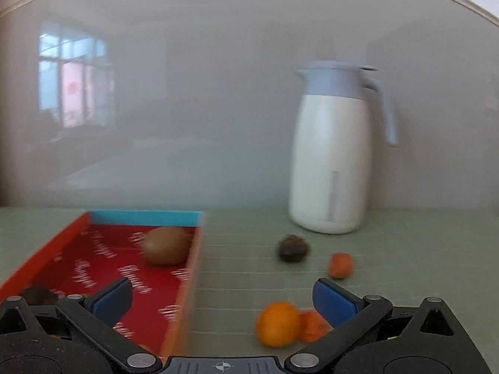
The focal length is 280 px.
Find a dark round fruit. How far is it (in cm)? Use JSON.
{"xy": [292, 248], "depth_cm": 34.2}
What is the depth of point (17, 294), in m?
0.201
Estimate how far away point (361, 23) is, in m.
0.400
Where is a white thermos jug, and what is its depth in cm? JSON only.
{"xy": [331, 157], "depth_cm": 37.7}
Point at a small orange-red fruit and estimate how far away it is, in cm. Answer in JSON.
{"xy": [312, 325], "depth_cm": 21.1}
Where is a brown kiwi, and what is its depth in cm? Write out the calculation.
Position in the image: (164, 245)
Opposite edges: (167, 226), (167, 266)
Span in the image = 266 - 226 = 40 px
True span ~ 4.8 cm
Depth = focal length * true span / span in the image = 280 * 4.8 / 40 = 33.6 cm
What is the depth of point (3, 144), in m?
0.534
